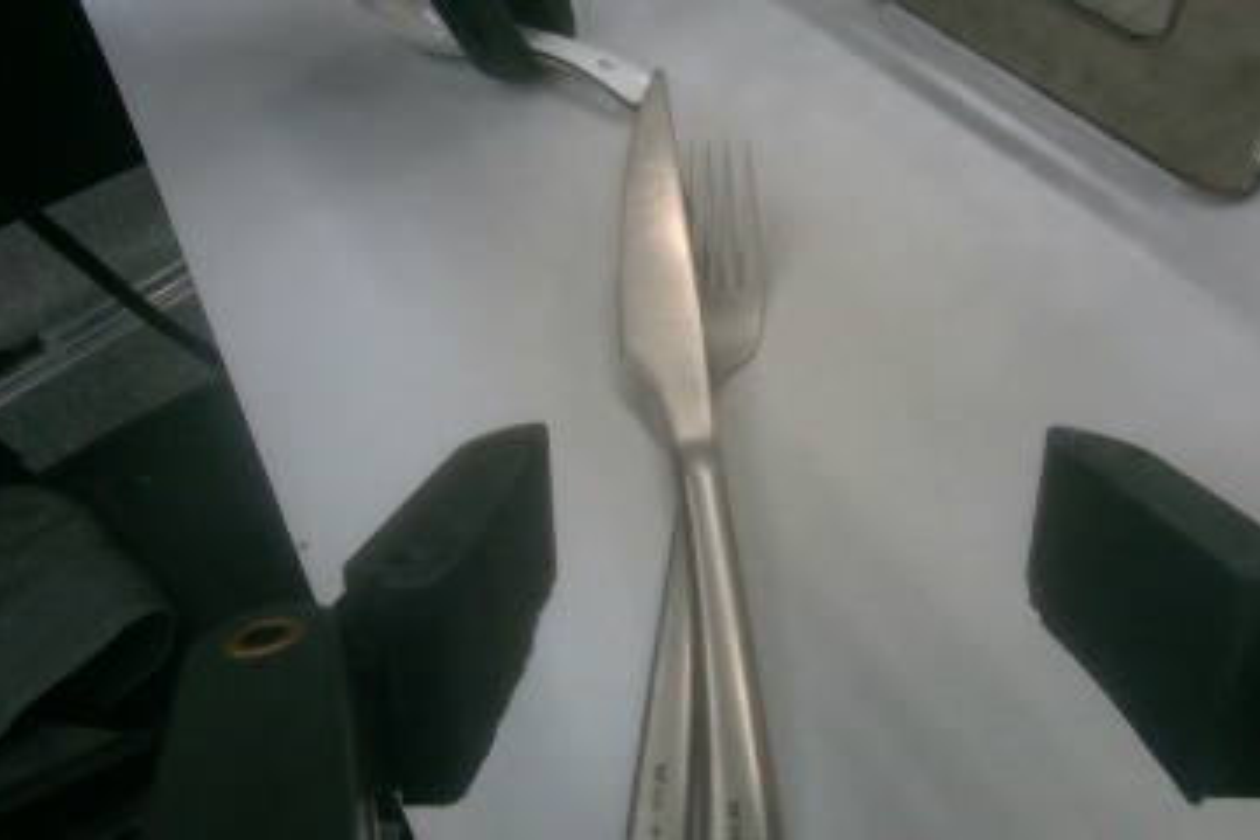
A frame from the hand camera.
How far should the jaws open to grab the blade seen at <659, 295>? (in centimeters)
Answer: 1.8
